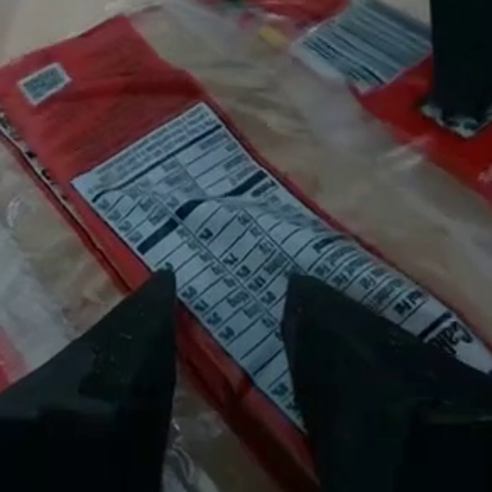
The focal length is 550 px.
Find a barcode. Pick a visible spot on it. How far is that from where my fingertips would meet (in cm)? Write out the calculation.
Where the fingertips would meet: pixel (240, 302), depth ~ 11.0 cm
Barcode: pixel (48, 80), depth ~ 16.0 cm
Ahead = object depth - fingertip depth = 16.0 - 11.0 = 5.0 cm
Right of the fingertips ~ -5.1 cm
Down from the fingertips ~ -5.6 cm
Straight-line distance = sqrt(ahead**2 + right**2 + down**2) = sqrt(5.0**2 + (-5.1)**2 + (-5.6)**2) = 9.1 cm
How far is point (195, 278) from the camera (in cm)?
11.5
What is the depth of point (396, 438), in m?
0.063
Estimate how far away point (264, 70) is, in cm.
14.7
